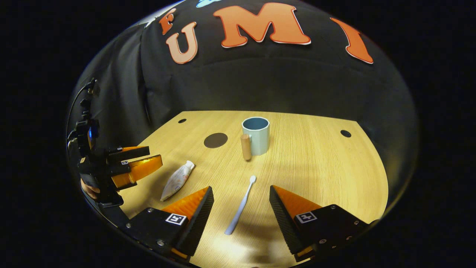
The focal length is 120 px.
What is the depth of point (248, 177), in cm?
28.0
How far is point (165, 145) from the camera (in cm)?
44.1
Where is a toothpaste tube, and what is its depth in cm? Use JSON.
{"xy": [177, 179], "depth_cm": 25.5}
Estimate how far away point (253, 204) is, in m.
0.215
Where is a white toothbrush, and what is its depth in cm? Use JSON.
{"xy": [232, 225], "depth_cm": 17.4}
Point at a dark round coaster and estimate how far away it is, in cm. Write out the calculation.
Pixel: (217, 139)
Edge pixels: (204, 144), (227, 136)
Size in pixels = √((227 − 204)² + (144 − 136)²) = 24 px
Actual size ≈ 9.1 cm
Distance = focal length × actual size ÷ size in pixels = 120 × 9.1 ÷ 24 = 45.5 cm
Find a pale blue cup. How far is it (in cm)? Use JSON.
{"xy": [255, 125], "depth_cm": 36.7}
